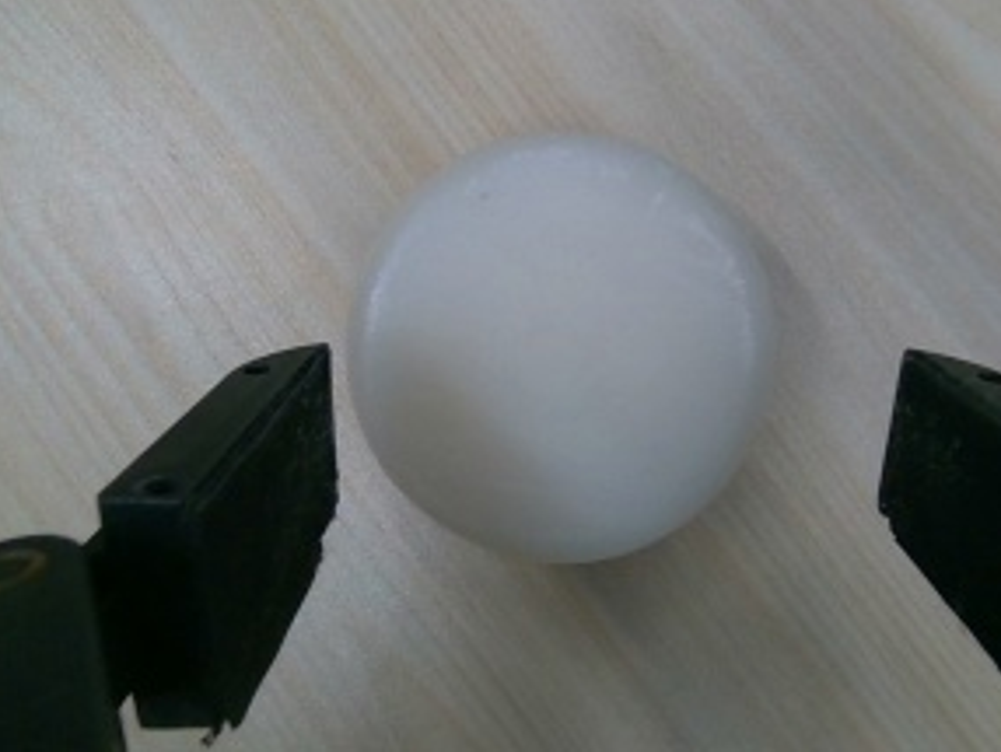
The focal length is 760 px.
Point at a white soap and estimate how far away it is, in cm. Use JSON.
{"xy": [558, 341], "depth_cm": 10.8}
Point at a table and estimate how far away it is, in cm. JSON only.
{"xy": [57, 124], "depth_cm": 14.4}
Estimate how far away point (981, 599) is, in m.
0.08
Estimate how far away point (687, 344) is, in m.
0.11
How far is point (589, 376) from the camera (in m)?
0.11
